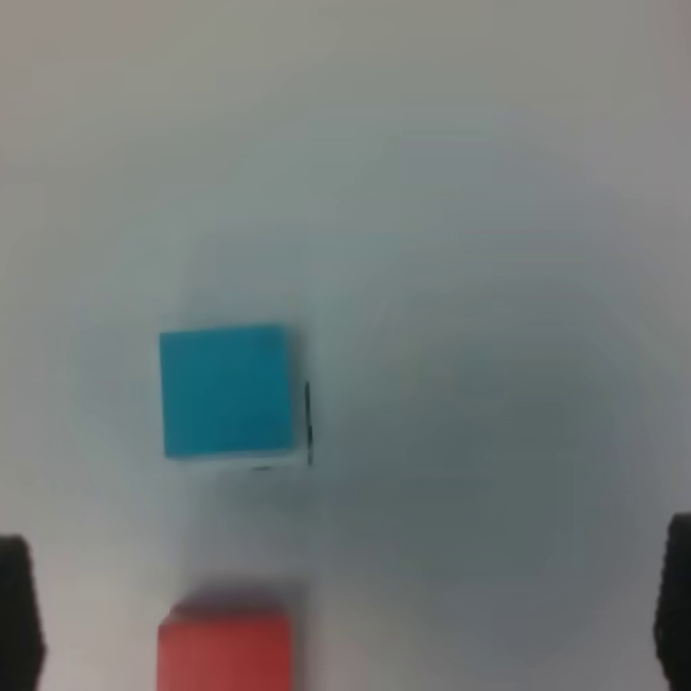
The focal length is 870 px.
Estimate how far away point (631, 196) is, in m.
0.335
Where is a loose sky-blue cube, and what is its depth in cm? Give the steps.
Position in the image: (225, 390)
Edges: (161, 395), (294, 388)
Apparent size = √((294 − 161)² + (395 − 388)²) = 133 px
Actual size ≈ 4.1 cm
Depth = focal length × actual size / apparent size = 870 × 4.1 / 133 = 26.8 cm
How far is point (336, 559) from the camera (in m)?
0.299
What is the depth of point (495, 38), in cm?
34.6
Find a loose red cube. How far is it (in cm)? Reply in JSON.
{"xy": [225, 649], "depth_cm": 25.7}
